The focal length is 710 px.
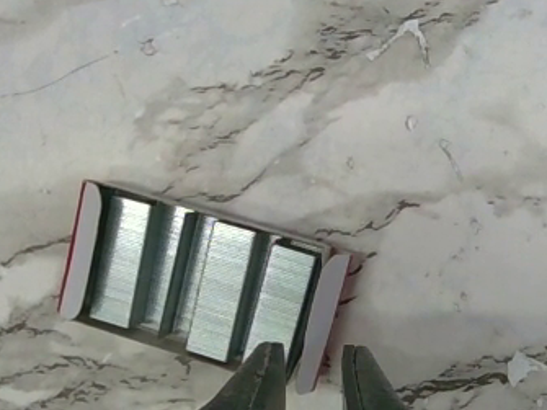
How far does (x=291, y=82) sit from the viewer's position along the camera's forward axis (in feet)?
0.627

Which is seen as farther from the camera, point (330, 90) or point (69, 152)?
point (69, 152)

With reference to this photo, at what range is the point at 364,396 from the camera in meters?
0.107

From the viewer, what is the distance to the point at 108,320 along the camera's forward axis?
20.2 cm

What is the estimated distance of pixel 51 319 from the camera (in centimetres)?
21.4

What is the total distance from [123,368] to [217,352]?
3.5 cm

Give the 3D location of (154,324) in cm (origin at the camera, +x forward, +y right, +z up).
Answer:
(20.1, -3.3, -3.4)

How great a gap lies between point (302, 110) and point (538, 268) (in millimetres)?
74

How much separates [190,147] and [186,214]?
20mm

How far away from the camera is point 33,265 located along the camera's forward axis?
0.215m

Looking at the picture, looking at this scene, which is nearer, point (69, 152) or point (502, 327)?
point (502, 327)

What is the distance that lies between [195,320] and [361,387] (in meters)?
0.089

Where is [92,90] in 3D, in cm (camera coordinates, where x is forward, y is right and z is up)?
(20.7, -5.0, 3.1)

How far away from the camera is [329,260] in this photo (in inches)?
7.18

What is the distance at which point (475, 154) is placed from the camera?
17.8cm

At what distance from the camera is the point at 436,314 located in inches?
7.17

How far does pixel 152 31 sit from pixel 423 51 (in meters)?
0.074

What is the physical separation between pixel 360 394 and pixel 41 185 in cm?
13.7

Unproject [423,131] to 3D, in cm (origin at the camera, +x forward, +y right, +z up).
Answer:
(18.2, 3.9, 1.9)

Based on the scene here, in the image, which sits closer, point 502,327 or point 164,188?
point 502,327

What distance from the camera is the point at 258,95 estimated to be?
0.636 ft
